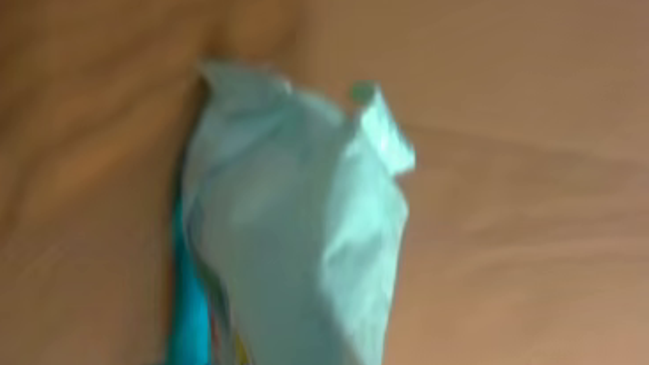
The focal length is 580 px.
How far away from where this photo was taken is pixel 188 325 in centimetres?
32.0

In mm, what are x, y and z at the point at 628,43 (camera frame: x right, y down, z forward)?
(200, -92, 392)

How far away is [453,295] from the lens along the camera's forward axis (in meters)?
0.476

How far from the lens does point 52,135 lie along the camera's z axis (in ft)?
0.641

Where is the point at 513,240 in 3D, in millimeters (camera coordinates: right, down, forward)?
(145, 45, 452)

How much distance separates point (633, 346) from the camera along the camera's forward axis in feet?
1.551

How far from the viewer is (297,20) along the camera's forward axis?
394 millimetres

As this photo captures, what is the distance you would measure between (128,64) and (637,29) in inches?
12.96

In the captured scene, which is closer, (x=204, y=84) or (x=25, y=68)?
(x=25, y=68)

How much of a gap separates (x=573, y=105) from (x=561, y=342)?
0.199 m

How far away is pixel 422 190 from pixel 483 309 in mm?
116

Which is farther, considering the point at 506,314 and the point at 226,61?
the point at 506,314

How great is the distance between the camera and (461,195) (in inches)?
17.44

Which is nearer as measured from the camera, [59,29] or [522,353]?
[59,29]

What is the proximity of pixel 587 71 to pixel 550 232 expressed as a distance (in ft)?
0.402

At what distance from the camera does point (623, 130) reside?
41.3 centimetres

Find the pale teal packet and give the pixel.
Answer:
[297,289]

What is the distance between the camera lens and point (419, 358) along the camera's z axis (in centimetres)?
50.3
